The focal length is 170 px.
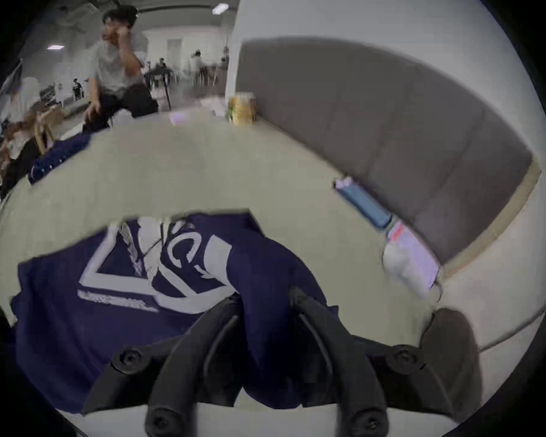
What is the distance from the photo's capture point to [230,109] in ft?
1.751

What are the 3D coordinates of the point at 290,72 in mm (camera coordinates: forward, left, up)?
(423, -61, 470)

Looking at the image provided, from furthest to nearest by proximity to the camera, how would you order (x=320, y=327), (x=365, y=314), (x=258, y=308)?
(x=365, y=314)
(x=258, y=308)
(x=320, y=327)

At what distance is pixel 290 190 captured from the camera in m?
0.341

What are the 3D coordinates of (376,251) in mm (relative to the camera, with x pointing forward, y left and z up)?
(276, -188, -61)

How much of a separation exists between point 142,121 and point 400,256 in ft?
3.050

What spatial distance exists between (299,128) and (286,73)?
207 millimetres

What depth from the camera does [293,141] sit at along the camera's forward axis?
52.3 cm

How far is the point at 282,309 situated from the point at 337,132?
17.90 inches

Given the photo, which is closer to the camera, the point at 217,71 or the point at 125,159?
the point at 125,159

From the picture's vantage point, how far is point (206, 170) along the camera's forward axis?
336mm

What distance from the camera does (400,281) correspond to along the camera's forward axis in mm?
240

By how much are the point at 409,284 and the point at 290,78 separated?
2.069 feet

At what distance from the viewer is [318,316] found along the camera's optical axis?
0.069m

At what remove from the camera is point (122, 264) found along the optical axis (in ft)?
0.533

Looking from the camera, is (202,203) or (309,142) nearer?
(202,203)

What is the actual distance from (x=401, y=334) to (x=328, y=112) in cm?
51.6

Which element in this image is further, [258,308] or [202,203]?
[202,203]

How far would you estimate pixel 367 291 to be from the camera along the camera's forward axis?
0.220 meters

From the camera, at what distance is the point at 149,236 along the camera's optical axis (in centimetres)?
19.9

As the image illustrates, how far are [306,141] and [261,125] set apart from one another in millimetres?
190

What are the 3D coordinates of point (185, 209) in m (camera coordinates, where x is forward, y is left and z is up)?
(0.259, 0.143, 0.015)

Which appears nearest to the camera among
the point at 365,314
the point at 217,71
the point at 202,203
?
the point at 365,314
